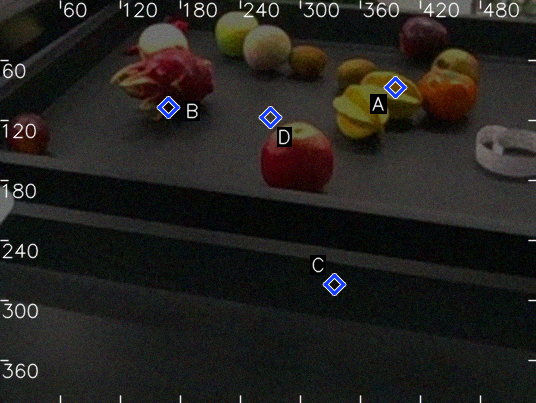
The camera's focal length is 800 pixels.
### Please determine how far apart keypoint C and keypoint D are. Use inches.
18.2

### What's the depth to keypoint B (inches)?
46.6

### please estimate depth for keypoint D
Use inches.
46.8

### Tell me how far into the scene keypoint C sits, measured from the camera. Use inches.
30.8

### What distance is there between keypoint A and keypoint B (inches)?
13.4

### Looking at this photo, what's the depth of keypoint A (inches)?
47.0

